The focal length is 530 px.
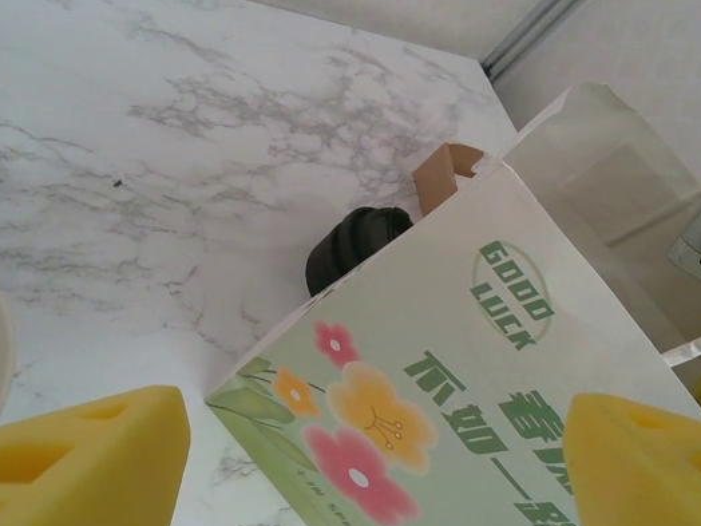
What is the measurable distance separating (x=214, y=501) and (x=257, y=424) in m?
0.051

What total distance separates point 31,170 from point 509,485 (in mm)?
337

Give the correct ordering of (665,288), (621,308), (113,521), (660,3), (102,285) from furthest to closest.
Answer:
(660,3) > (102,285) > (665,288) > (621,308) > (113,521)

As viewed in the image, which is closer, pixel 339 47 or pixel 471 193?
pixel 471 193

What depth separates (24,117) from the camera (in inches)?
14.14

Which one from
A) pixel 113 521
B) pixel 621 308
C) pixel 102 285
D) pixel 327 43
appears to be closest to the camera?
pixel 113 521

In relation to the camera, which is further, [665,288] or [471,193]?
[665,288]

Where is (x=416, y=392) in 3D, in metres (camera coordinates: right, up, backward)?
(0.026, -0.051, -0.207)

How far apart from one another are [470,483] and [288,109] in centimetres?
39.6

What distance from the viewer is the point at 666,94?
2.188ft

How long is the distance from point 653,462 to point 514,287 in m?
0.094

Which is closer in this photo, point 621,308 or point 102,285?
point 621,308

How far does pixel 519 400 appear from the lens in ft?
0.578

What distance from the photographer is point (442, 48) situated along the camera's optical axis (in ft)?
2.568

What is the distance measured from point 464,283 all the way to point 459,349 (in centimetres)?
2.8

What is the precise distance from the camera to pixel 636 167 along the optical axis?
0.229 m

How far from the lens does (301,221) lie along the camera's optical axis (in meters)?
0.450

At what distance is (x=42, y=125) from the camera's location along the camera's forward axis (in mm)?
363

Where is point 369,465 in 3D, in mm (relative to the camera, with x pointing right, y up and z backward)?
(10, -98, -255)

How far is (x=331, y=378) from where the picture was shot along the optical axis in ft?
0.787

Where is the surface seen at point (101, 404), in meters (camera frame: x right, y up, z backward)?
(-0.040, -0.022, -0.085)

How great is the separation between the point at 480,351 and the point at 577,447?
8.7 cm

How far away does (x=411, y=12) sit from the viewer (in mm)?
691
